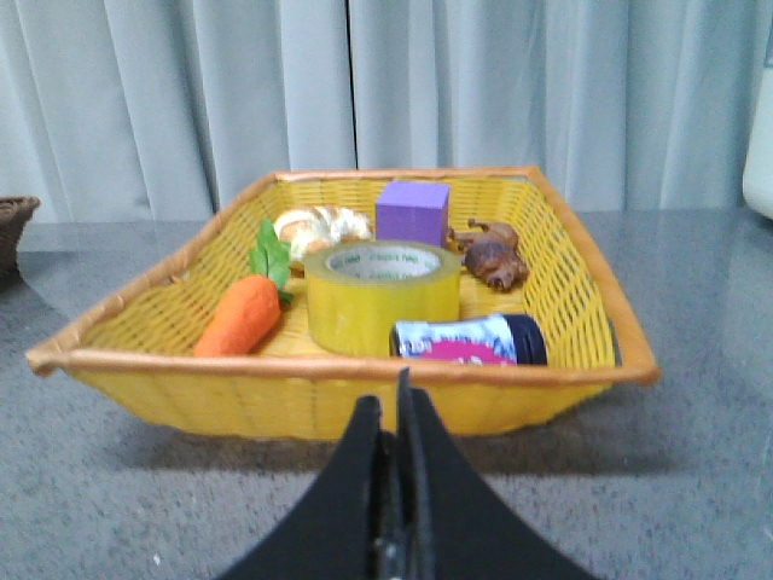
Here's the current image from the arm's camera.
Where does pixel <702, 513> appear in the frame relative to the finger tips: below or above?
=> In the frame, pixel <702, 513> is below the finger tips.
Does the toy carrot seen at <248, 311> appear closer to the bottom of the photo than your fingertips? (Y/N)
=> N.
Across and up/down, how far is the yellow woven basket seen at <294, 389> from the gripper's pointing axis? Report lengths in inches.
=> It's 2 inches left and 3 inches down.
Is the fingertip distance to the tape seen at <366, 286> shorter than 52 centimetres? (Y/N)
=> Y
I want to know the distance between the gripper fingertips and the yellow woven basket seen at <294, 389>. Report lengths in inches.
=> Something like 6 inches.
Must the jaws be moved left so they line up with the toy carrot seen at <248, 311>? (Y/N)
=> Y
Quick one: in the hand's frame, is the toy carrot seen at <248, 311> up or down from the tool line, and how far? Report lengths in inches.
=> Move 4 inches down.
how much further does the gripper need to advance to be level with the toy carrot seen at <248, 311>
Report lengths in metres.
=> 0.27 metres or so.
